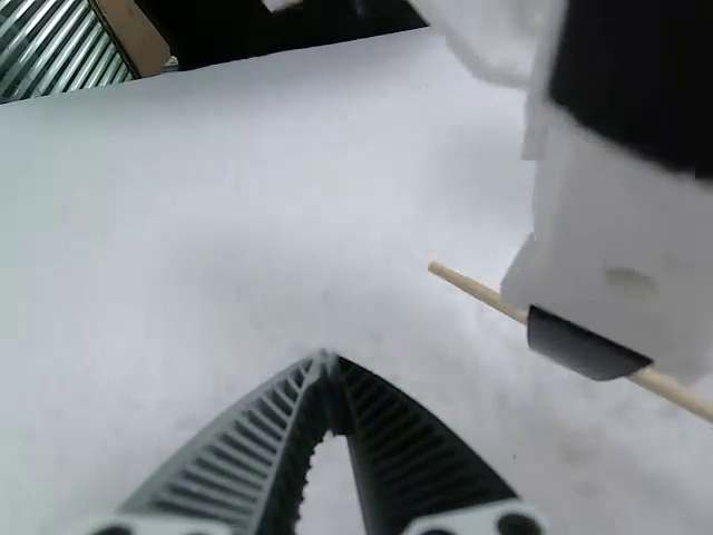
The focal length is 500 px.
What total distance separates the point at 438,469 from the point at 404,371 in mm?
129

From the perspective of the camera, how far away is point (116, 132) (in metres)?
0.404

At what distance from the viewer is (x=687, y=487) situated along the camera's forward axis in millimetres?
175

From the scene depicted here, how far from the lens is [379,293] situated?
25.0 centimetres

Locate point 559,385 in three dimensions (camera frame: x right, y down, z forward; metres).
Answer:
(0.082, 0.047, 0.205)

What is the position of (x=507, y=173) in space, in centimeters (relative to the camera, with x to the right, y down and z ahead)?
(8.6, -5.5, 28.9)

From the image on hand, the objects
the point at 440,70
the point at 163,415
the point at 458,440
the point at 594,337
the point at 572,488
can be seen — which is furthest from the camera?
the point at 440,70

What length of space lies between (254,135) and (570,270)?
300mm

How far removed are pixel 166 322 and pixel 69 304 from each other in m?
0.067

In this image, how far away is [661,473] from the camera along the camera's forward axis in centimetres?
17.9

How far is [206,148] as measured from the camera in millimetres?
364

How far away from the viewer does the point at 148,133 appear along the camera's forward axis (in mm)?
395

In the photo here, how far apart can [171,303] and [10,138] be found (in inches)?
11.09

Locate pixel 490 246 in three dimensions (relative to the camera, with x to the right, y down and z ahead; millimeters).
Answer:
(68, -11, 256)

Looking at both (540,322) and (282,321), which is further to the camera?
(282,321)

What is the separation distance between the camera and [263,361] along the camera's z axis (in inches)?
9.34

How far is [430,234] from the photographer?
0.269 metres

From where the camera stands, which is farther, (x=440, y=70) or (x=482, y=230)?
(x=440, y=70)

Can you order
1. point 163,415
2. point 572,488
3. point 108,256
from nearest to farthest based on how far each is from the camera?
point 572,488 → point 163,415 → point 108,256

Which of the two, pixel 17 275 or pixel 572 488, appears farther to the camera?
pixel 17 275

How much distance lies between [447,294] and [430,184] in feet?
0.268

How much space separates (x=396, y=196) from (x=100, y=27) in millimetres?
910

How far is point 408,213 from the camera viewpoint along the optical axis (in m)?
0.283
